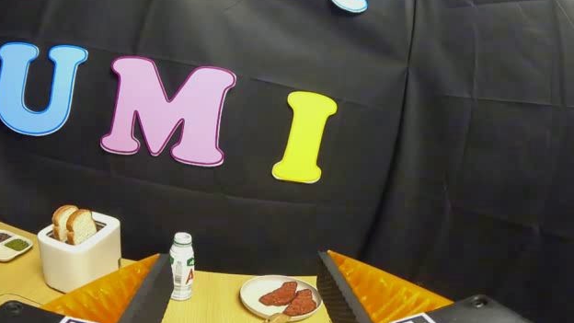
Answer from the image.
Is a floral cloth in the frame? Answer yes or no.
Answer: no
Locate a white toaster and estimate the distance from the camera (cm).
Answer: (77, 257), 44.5 centimetres
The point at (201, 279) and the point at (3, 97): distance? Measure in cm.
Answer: 82.1
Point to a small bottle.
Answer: (181, 265)
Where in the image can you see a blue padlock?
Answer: no blue padlock in view
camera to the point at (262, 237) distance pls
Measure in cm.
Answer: 91.7
